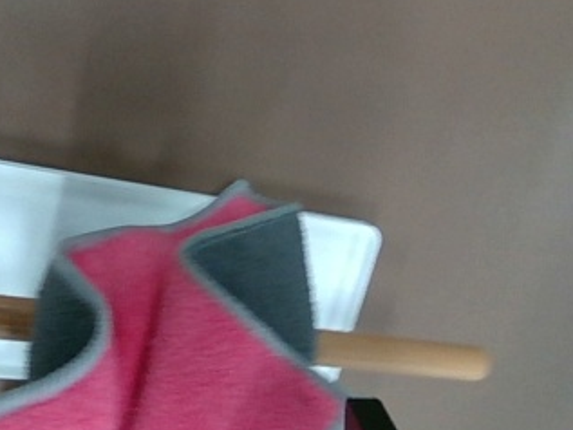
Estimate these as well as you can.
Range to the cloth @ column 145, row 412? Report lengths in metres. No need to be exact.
0.22 m

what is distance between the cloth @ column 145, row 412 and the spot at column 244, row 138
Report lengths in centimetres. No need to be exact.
17 cm

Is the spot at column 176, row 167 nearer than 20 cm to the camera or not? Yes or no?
no

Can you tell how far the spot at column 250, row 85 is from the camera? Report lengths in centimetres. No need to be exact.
35 cm

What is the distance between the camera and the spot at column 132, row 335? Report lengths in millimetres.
229 mm

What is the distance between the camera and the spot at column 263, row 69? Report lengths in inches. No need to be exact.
14 in

